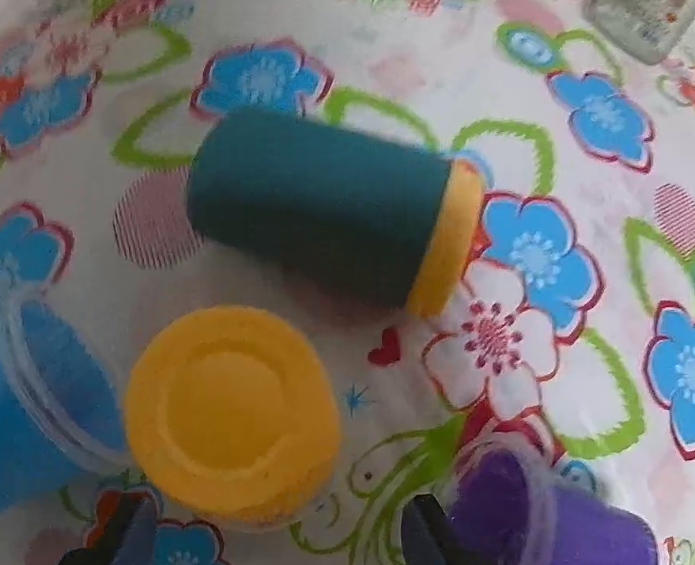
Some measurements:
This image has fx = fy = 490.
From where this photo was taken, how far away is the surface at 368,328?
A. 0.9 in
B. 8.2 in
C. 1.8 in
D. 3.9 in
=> B. 8.2 in
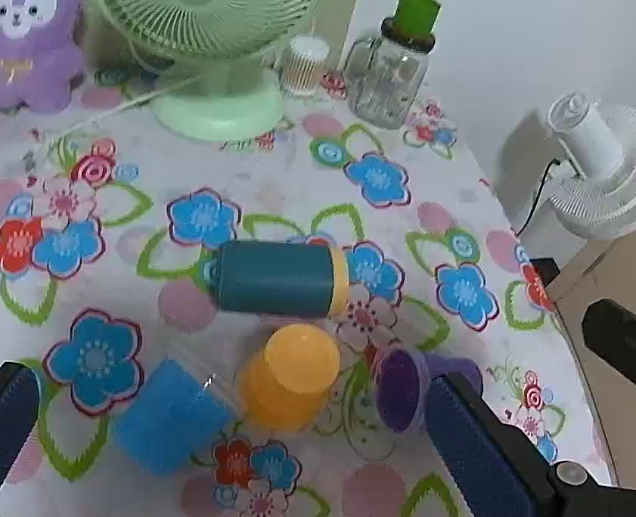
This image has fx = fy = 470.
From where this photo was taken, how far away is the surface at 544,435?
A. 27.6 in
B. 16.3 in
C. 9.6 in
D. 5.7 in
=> B. 16.3 in
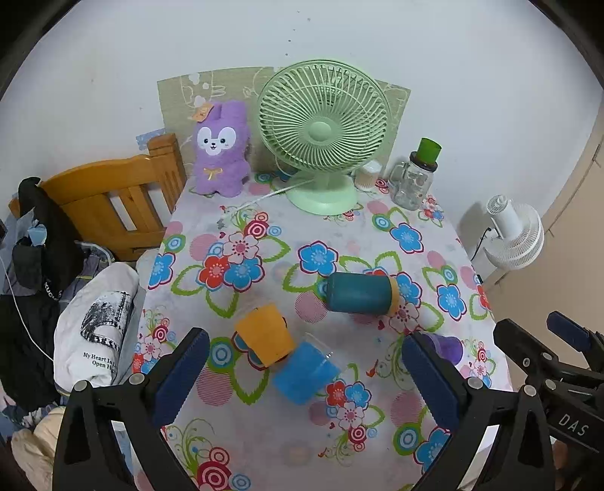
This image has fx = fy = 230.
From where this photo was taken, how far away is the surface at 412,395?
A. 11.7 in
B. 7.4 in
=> A. 11.7 in
